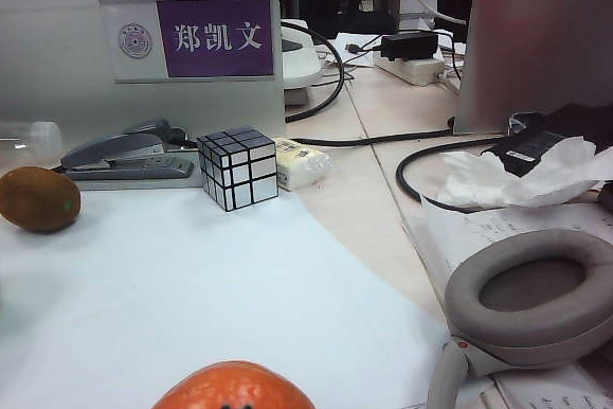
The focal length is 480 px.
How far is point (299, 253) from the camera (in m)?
0.390
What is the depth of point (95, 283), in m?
0.369
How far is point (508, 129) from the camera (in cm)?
58.0
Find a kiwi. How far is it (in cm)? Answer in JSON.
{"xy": [35, 198], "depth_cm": 41.4}
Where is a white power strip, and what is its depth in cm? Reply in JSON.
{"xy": [420, 72], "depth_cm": 77.5}
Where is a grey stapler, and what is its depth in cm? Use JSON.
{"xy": [131, 159], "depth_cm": 51.8}
